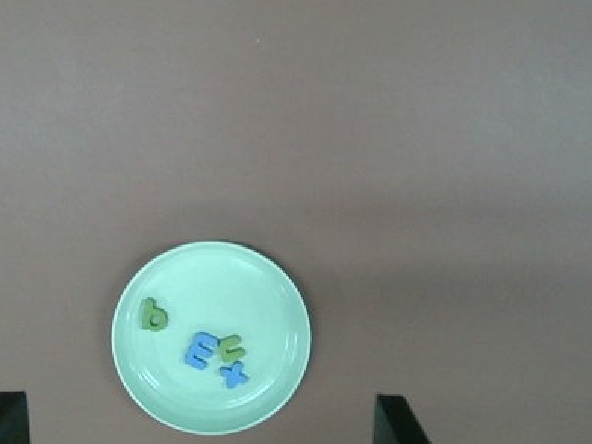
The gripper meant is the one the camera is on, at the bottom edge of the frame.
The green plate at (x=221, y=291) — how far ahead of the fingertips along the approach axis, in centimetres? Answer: I'd say 43.9 centimetres.
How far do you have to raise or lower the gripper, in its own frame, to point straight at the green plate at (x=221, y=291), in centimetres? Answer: Go 6.4 centimetres down.
